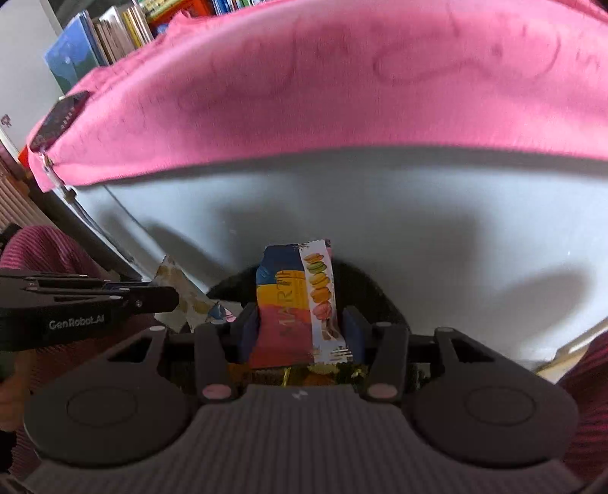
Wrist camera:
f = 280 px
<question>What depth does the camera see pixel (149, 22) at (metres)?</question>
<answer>0.585 metres.</answer>
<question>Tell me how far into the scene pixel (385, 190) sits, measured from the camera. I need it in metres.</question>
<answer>0.244 metres.</answer>
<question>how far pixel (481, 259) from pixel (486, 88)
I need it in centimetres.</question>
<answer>My estimate is 22.1 centimetres.</answer>
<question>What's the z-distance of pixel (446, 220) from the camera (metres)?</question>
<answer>0.245 metres, roughly.</answer>
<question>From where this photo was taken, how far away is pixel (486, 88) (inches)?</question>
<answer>Depth: 4.0 inches.</answer>
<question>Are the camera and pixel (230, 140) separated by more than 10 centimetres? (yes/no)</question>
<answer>yes</answer>
